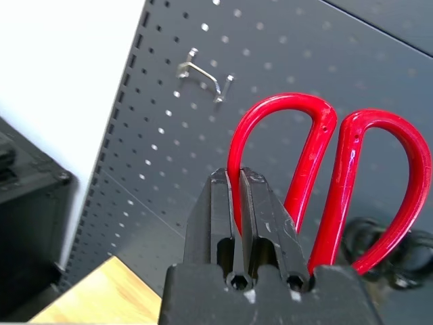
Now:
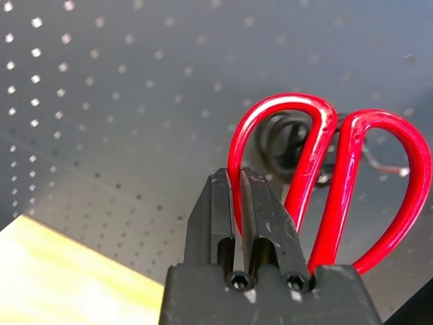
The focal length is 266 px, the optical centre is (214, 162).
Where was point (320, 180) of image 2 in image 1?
[399, 284]
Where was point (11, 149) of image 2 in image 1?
[130, 203]
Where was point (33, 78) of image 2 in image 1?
[169, 158]
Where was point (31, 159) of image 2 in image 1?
[142, 213]
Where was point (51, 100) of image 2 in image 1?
[176, 175]
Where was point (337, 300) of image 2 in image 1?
on the gripper
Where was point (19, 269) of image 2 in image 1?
[108, 304]
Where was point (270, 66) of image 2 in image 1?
[360, 182]
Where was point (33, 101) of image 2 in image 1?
[162, 173]
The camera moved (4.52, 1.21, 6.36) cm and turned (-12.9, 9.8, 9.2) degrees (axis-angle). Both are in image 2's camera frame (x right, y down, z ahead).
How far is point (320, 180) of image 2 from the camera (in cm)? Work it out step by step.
Same point in image 1: (399, 284)
Lens distortion: too large to triangulate
Depth by eye ≈ 17.5 cm
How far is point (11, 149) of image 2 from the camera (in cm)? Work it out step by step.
Same point in image 1: (130, 203)
Lens distortion: small
With the camera's turn undone = (130, 203) rotated by (12.9, -9.8, -9.2) degrees = (82, 161)
Parallax in x = 82 - 11 = 71 px
Pixels from centre = 82 - 214 = -132 px
Depth = (focal length · move right - pixels from centre · move ahead) / parallax = (266 · 4.52 - (-132) · 6.36) / 71 = (1202.32 - (-839.52)) / 71 = 2041.84 / 71 = 28.8 cm
